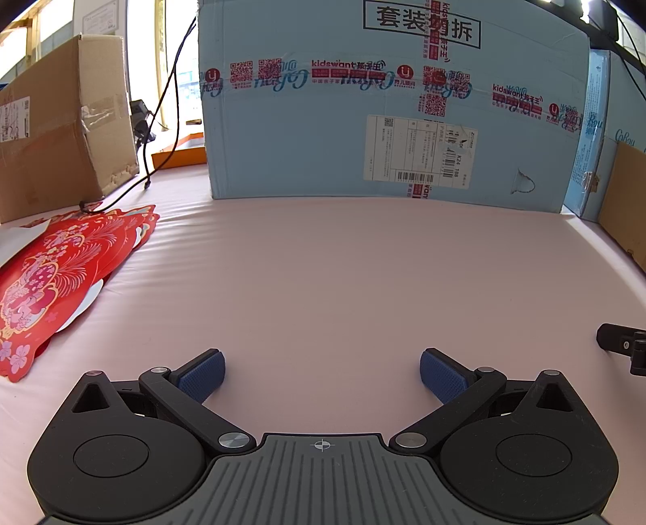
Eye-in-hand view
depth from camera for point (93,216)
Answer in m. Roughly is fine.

0.33 m

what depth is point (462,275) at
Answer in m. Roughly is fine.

0.22 m

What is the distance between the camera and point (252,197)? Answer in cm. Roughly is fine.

34 cm

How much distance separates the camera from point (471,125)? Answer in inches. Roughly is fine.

11 in

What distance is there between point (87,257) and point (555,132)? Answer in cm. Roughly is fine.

56 cm

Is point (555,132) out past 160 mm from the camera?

yes

